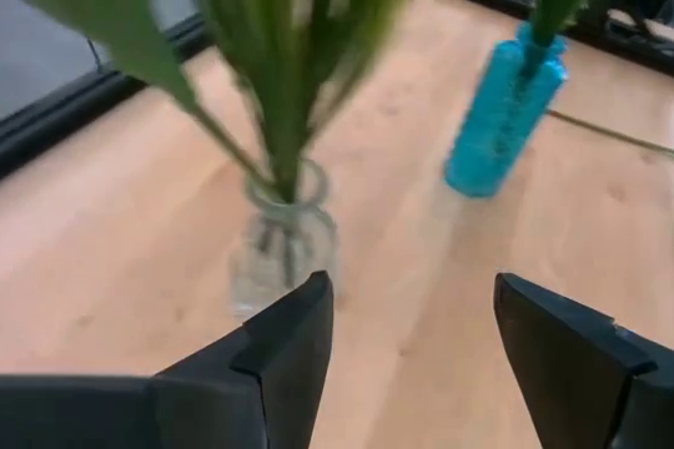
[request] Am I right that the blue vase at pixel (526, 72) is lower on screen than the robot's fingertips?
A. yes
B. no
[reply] B.
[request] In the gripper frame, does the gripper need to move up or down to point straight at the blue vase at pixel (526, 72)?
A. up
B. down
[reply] A.
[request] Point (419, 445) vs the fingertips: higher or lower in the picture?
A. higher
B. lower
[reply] B.
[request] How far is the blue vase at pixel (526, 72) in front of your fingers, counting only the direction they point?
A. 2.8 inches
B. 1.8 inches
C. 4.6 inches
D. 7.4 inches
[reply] D.
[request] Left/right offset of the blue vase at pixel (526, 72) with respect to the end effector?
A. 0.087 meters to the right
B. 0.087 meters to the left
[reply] A.
